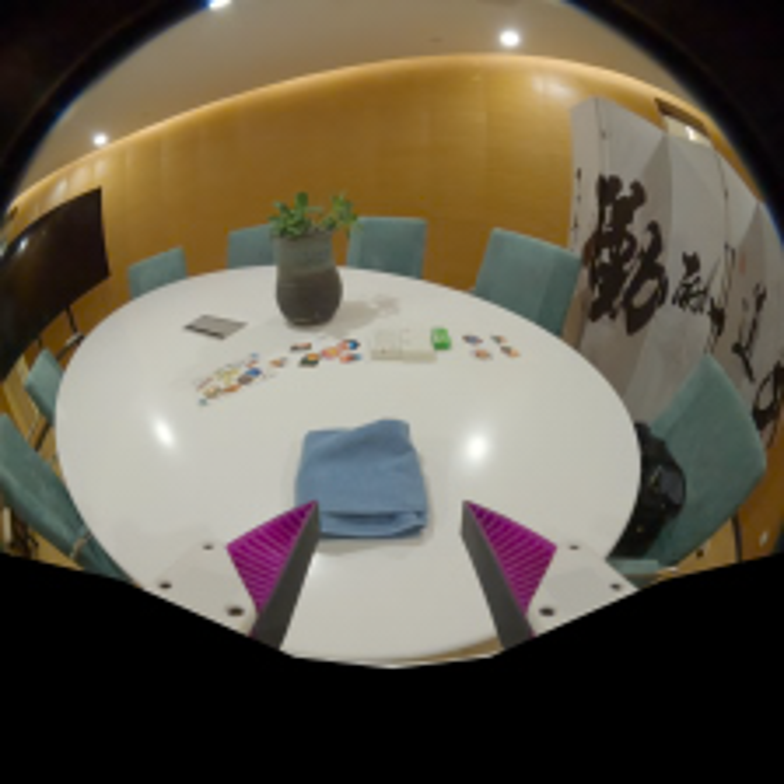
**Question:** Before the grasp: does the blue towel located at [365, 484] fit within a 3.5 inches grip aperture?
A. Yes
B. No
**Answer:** B

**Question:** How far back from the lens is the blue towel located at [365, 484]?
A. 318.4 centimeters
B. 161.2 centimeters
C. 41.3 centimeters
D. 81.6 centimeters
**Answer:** C

